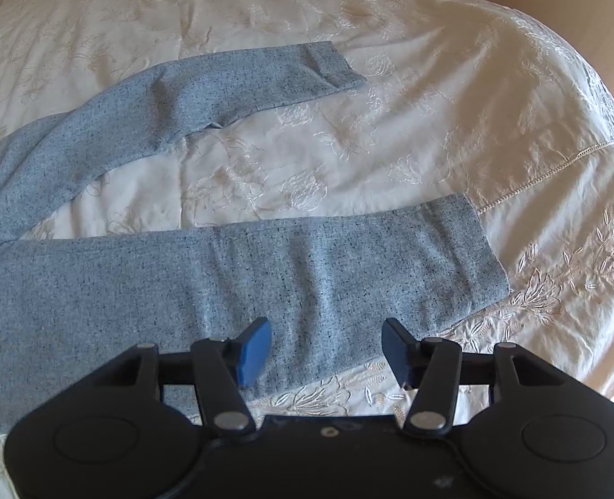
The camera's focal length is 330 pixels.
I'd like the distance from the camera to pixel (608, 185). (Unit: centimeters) 30.8 centimetres
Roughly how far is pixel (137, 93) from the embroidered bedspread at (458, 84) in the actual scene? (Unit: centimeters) 49.1 centimetres
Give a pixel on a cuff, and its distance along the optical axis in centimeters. (480, 254), 33.4 centimetres
